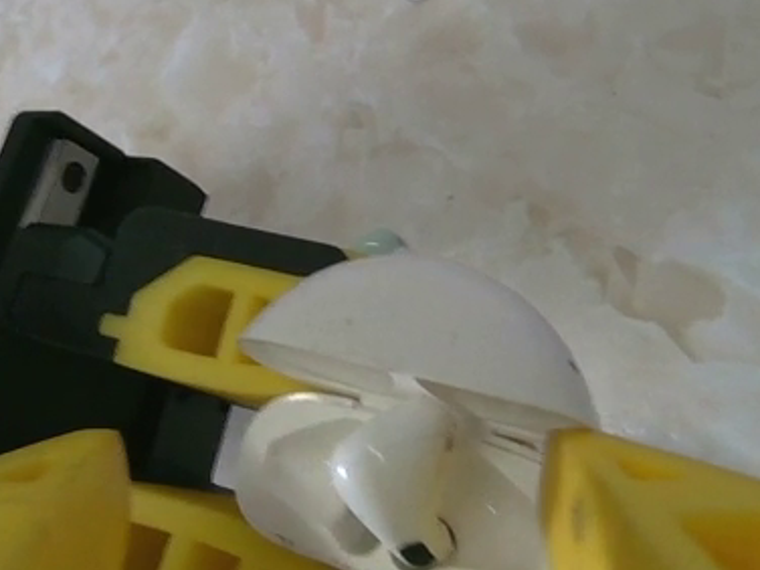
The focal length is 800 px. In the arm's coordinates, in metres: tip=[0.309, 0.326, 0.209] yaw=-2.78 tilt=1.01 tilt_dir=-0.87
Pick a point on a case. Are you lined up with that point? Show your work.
Case: at (492, 568)
Going straight down, the gripper lands at: (365, 477)
Gap right in the image ≈ 0.013 m
Gap up in the image ≈ -0.010 m
Image right, in the arm's axes = (cos(yaw), sin(yaw)) = (cos(-2.78), sin(-2.78)) = (-0.935, -0.354)
Image up, in the arm's axes = (-sin(yaw), cos(yaw)) = (0.354, -0.935)
Move = gap right × image right + gap up × image up = 0.013 × (-0.935, -0.354) + (-0.010) × (0.354, -0.935) = (-0.016, 0.005) m
New position = tip + move = (0.309, 0.326) + (-0.016, 0.005) = (0.293, 0.331) m
Distance to move = √((-0.016)² + 0.005²) = 0.017 m
Lined up (within 0.02 m)? 0.017 < 0.02, so yes
